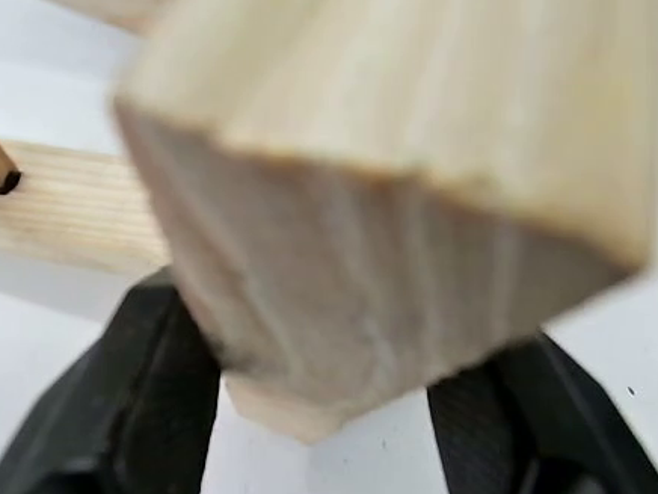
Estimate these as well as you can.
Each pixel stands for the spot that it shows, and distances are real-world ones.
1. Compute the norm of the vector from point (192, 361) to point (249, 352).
0.9 centimetres
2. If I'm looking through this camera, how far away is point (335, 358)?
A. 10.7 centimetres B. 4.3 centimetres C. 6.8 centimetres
C.
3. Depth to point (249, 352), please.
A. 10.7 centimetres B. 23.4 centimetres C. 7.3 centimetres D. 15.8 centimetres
C.
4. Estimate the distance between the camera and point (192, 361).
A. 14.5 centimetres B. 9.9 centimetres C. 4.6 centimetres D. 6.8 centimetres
D.
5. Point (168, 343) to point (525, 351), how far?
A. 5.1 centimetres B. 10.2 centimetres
A.
